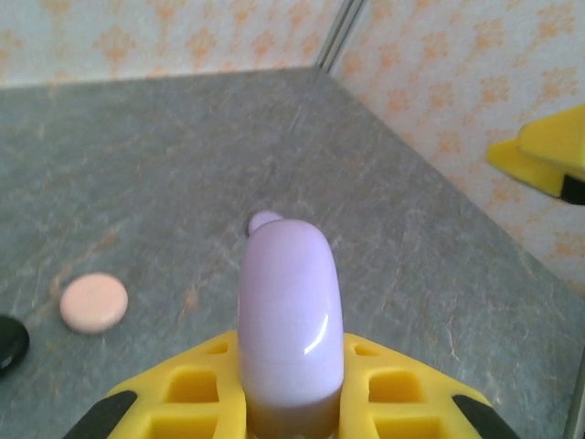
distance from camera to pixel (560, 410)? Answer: 429 millimeters
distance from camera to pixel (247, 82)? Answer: 642 millimeters
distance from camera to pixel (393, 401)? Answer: 70 millimeters
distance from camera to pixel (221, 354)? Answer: 75 millimeters
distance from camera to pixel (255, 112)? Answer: 592 millimeters
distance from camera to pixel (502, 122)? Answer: 649 millimeters
